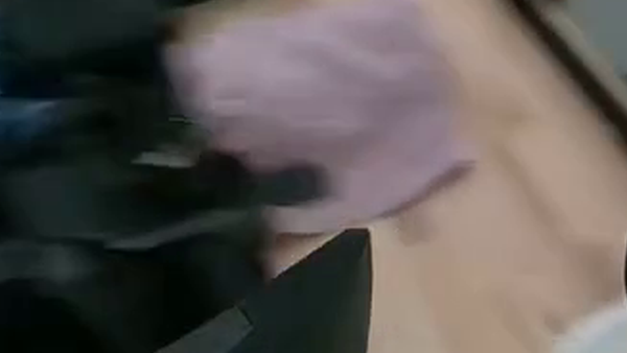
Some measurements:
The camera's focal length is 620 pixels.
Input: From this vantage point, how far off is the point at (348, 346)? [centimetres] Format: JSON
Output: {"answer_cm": 8.8}
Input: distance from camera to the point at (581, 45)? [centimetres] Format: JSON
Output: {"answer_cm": 58.8}
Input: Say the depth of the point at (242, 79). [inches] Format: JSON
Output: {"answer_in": 20.1}
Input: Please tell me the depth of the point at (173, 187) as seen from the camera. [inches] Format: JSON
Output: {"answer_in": 13.2}
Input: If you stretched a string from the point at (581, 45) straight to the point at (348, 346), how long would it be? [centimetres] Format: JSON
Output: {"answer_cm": 58.7}
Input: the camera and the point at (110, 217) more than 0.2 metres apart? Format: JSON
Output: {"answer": true}
